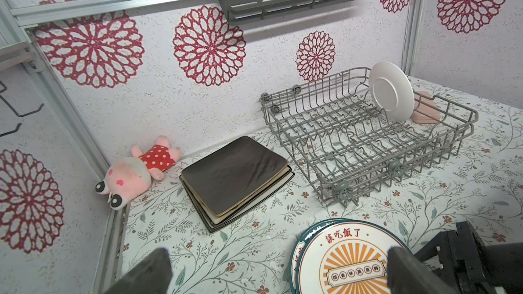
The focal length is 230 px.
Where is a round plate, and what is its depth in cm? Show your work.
Position in the image: (391, 91)
Endpoints: (377, 63), (405, 120)
Span in pixels = √((405 − 377)² + (120 − 63)²) = 64 px
True span ≈ 17.3 cm
Distance from the camera = focal length × true span / span in pixels = 230 × 17.3 / 64 = 62.2 cm
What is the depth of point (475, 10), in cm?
75.7
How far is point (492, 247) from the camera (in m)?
0.251
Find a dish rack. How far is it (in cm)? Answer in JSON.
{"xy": [351, 151], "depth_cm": 62.7}
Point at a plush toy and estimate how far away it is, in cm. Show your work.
Position in the image: (125, 184)
Endpoints: (127, 157), (150, 185)
Span in pixels = √((150 − 127)² + (185 − 157)²) = 36 px
True span ≈ 9.0 cm
Distance from the camera = focal length × true span / span in pixels = 230 × 9.0 / 36 = 57.5 cm
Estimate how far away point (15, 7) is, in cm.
46.5
